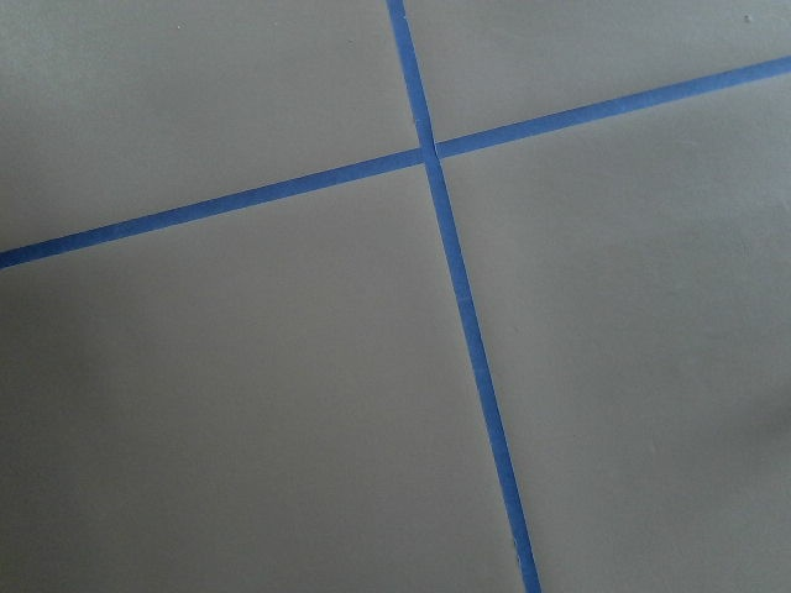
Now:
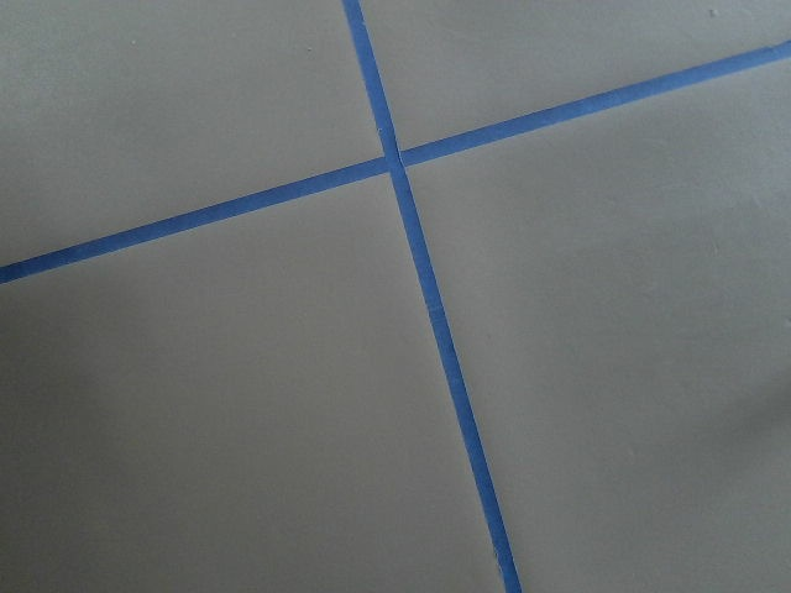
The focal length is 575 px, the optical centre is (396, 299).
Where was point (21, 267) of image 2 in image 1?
[59, 243]
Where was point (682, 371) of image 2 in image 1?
[706, 369]
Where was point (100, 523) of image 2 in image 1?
[126, 498]
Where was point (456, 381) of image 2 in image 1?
[482, 371]
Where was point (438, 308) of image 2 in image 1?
[467, 298]
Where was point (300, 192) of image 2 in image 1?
[336, 179]
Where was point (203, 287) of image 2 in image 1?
[237, 269]
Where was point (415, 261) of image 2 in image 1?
[447, 251]
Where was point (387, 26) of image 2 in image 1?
[428, 20]
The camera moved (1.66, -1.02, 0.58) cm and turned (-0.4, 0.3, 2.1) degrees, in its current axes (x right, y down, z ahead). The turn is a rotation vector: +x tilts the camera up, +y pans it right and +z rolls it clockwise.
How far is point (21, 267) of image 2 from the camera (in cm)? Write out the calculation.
Match in image 1: (59, 243)
Lens distortion: small
Without the rotation = (59, 243) rotated by (0.4, -0.3, -2.1) degrees = (53, 251)
Parallax in x = 53 − 21 = 32 px
Pixels from centre = 53 − 396 = -343 px
Depth = (focal length × move right − pixels from centre × move ahead) ÷ parallax = (575 × 1.66 − (-343) × 0.58) ÷ 32 = (954.5 − (-198.94)) ÷ 32 = 1153.44 ÷ 32 = 36.0 cm
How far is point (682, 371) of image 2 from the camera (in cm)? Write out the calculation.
Match in image 1: (706, 369)
Lens distortion: small
Without the rotation = (706, 369) rotated by (0.4, -0.3, -2.1) degrees = (704, 353)
Parallax in x = 704 − 682 = 22 px
Pixels from centre = 704 − 396 = 308 px
Depth = (focal length × move right − pixels from centre × move ahead) ÷ parallax = (575 × 1.66 − 308 × 0.58) ÷ 22 = (954.5 − 178.64) ÷ 22 = 775.86 ÷ 22 = 35.3 cm
